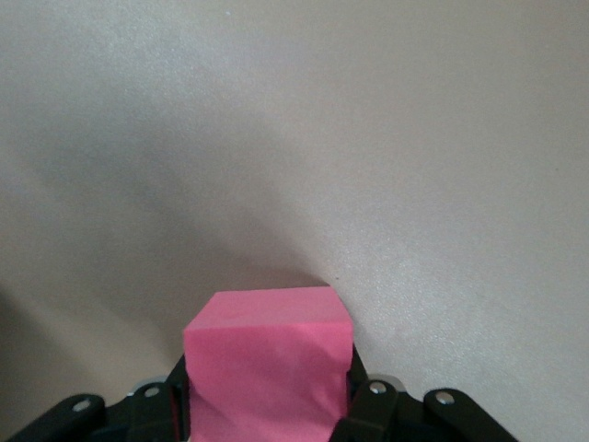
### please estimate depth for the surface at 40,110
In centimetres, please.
17.7 cm

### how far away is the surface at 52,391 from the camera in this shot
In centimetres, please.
18.0 cm

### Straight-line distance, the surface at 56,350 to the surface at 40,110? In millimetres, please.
121 mm

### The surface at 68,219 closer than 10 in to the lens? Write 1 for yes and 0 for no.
1

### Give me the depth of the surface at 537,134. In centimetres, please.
18.3 cm

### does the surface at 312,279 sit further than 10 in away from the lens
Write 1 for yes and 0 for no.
0

